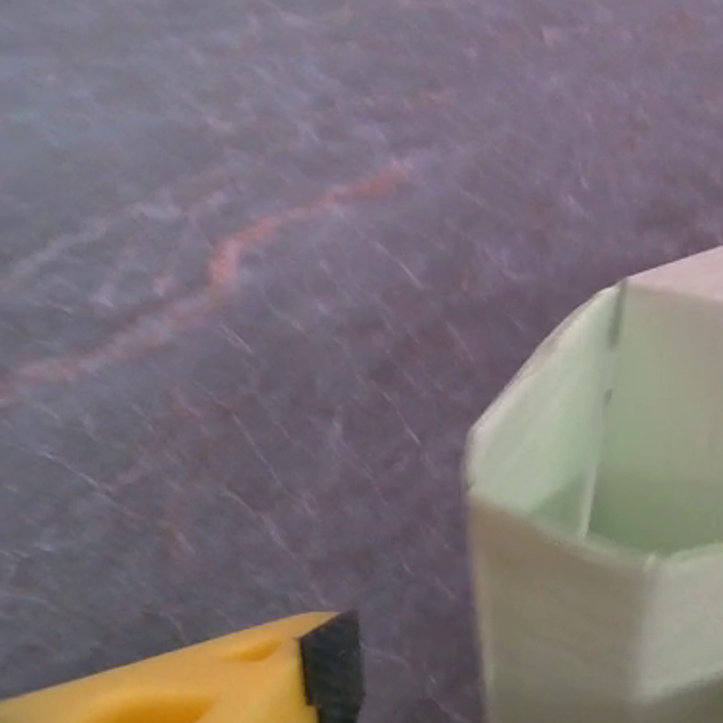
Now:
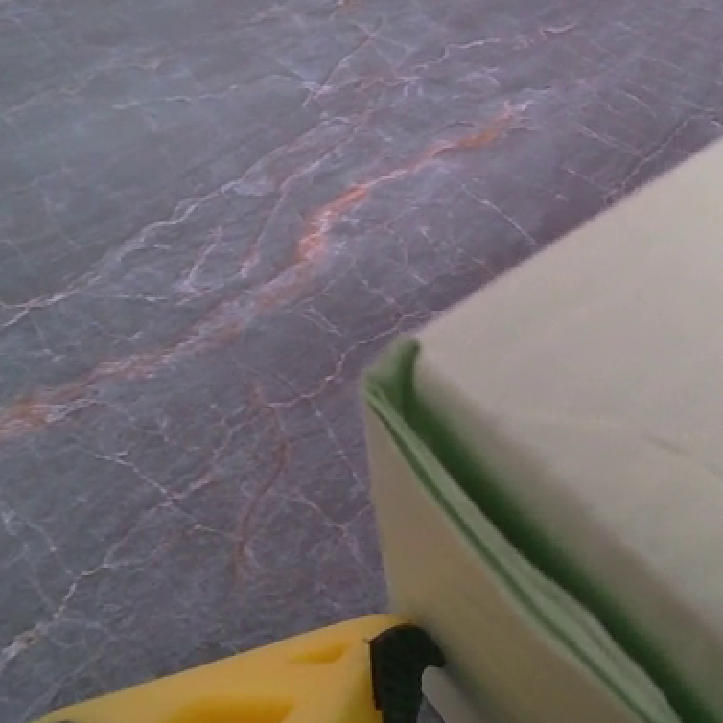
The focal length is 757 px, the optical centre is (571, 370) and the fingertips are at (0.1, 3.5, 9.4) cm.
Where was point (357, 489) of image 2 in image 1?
[276, 486]
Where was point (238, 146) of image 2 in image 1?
[143, 171]
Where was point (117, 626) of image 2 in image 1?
[58, 599]
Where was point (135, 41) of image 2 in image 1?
[27, 53]
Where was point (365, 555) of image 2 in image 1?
[284, 540]
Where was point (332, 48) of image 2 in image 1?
[230, 87]
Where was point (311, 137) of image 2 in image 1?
[214, 169]
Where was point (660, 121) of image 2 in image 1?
[524, 189]
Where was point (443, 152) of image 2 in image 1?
[339, 197]
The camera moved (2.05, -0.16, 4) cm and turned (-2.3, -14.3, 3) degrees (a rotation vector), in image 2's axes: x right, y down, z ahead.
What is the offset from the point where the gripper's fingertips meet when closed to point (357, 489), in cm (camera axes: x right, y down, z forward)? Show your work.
In image 1: (276, 486)
Lens distortion: small
Corrected for the turn = (276, 486) rotated by (2.3, 14.3, -3) degrees = (484, 458)
Disparity in x = 484 - 357 = 127 px
Pixels from centre = 484 - 571 = -87 px
Depth = (focal length * move right - pixels from centre * move ahead) / disparity = (757 * 2.05 - (-87) * 4) / 127 = (1551.85 - (-348)) / 127 = 1899.85 / 127 = 15.0 cm
Right of the camera = (x - centre x) * depth / focal length = (357 - 571) * 15.0 / 757 = -4.2 cm
Down from the camera = (y - centre y) * depth / focal length = (489 - 370) * 15.0 / 757 = 2.4 cm
From the fingertips = (right, down, depth) - fingertips = (-4.2, 2.4, 15.0) - (0.1, 3.5, 9.4) = (-4.3, -1.1, 5.6) cm
Would the fingertips close on that exact spot? no
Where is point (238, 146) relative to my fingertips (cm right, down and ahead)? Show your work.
In image 1: (143, 171)
Lens distortion: small
Corrected for the turn = (143, 171) rotated by (2.3, 14.3, -3) degrees = (353, 176)
Disparity in x = 353 - 238 = 115 px
Pixels from centre = 353 - 571 = -218 px
Depth = (focal length * move right - pixels from centre * move ahead) / disparity = (757 * 2.05 - (-218) * 4) / 115 = (1551.85 - (-872)) / 115 = 2423.85 / 115 = 21.1 cm
Right of the camera = (x - centre x) * depth / focal length = (238 - 571) * 21.1 / 757 = -9.3 cm
Down from the camera = (y - centre y) * depth / focal length = (146 - 370) * 21.1 / 757 = -6.2 cm
From the fingertips = (right, down, depth) - fingertips = (-9.3, -6.2, 21.1) - (0.1, 3.5, 9.4) = (-9.4, -9.7, 11.7) cm
Would the fingertips close on that exact spot? no
